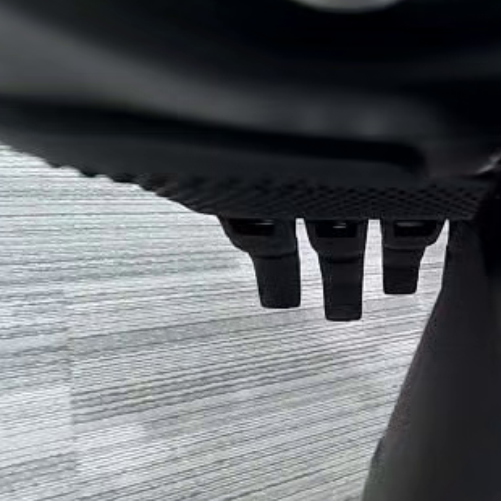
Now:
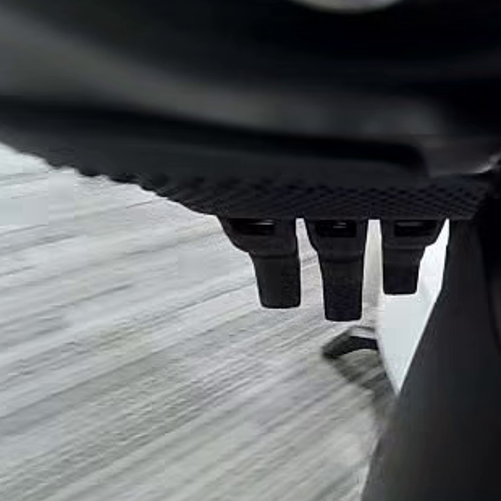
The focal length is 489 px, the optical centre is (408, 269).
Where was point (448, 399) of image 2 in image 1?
on the gripper
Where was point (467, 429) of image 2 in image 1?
on the gripper
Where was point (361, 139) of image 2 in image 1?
on the gripper
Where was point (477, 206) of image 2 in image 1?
on the gripper
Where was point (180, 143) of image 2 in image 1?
on the gripper
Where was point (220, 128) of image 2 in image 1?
on the gripper
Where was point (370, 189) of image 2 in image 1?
on the gripper
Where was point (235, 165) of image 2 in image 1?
on the gripper
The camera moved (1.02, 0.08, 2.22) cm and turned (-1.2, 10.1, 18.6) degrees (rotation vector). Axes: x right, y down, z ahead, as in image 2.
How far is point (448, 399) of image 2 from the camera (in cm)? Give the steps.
In image 1: it moves with the camera, so can't triangulate
Estimated depth ≈ 8.0 cm
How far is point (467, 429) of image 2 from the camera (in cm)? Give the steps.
In image 1: it moves with the camera, so can't triangulate
Estimated depth ≈ 7.7 cm
